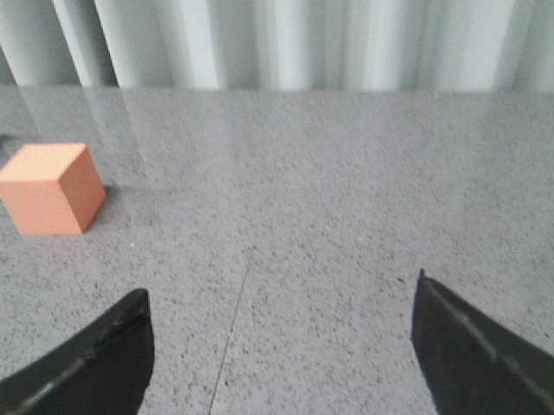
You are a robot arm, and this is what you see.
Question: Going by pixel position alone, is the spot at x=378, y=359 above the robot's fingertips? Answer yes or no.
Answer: No.

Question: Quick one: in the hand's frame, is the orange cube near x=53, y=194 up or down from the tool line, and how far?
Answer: 5.6 cm down.

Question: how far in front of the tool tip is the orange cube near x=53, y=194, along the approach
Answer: ~24.9 cm.

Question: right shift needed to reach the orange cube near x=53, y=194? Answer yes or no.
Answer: No.

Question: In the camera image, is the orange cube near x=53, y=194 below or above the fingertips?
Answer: Above.

